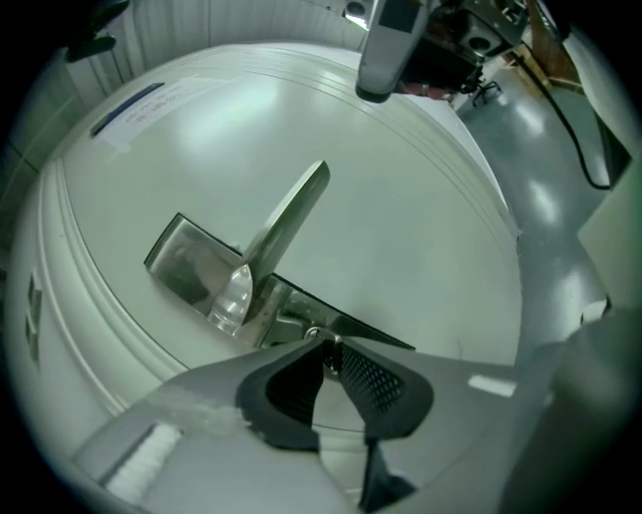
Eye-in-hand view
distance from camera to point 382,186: 211 mm
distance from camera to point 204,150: 146 mm
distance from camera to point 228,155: 155 mm
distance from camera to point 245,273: 82 mm
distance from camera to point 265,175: 163 mm
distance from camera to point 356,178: 199 mm
